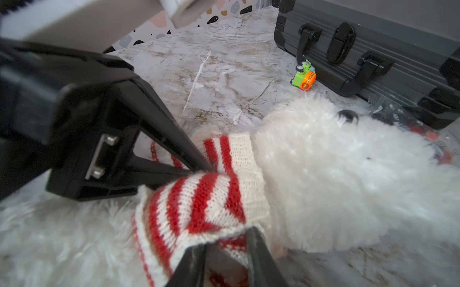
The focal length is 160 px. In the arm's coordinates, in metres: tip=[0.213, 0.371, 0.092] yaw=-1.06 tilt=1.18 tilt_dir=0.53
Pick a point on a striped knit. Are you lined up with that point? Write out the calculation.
Striped knit: pixel (203, 209)
Where the gripper would land if lowered vertically: (224, 233)
Error right in the image ~ -0.009 m
Error up in the image ~ 0.005 m
Image right, in the arm's axes = (cos(yaw), sin(yaw)) = (cos(-1.06), sin(-1.06)) = (0.489, -0.872)
Image up, in the arm's axes = (-sin(yaw), cos(yaw)) = (0.872, 0.489)
Move = error right * image right + error up * image up = -0.009 * (0.489, -0.872) + 0.005 * (0.872, 0.489) = (0.000, 0.010) m
Goal = tip + move = (0.213, 0.371) + (0.000, 0.010) = (0.213, 0.381) m
Length of the move = sqrt(0.000**2 + 0.010**2) = 0.010 m
Lined up (within 0.02 m)? 0.010 < 0.02, so yes
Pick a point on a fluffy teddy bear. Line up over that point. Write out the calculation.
Fluffy teddy bear: pixel (342, 180)
Where the gripper would land if lowered vertically: (224, 233)
Error right in the image ~ 0.078 m
Error up in the image ~ 0.027 m
Image right, in the arm's axes = (cos(yaw), sin(yaw)) = (cos(-1.06), sin(-1.06)) = (0.489, -0.872)
Image up, in the arm's axes = (-sin(yaw), cos(yaw)) = (0.872, 0.489)
Move = error right * image right + error up * image up = 0.078 * (0.489, -0.872) + 0.027 * (0.872, 0.489) = (0.062, -0.055) m
Goal = tip + move = (0.213, 0.371) + (0.062, -0.055) = (0.275, 0.316) m
Length of the move = sqrt(0.062**2 + (-0.055)**2) = 0.083 m
Lined up before moving (within 0.02 m)? 0.083 >= 0.02, so no
